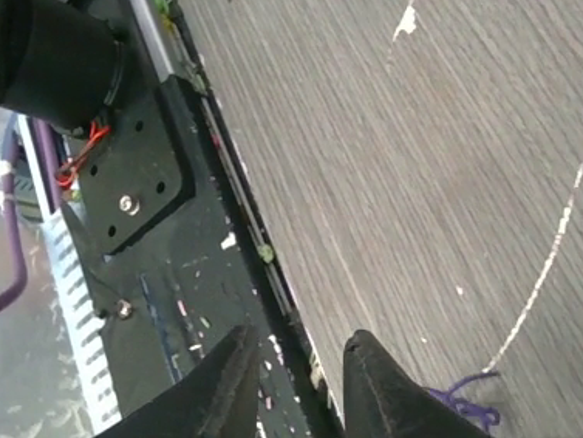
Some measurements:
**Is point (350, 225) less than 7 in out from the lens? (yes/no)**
no

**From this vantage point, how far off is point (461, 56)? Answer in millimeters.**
261 mm from the camera.

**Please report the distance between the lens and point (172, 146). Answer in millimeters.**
That's 338 mm.

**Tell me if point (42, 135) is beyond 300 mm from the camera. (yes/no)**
yes

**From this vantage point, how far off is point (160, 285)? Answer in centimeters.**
33.7 cm.

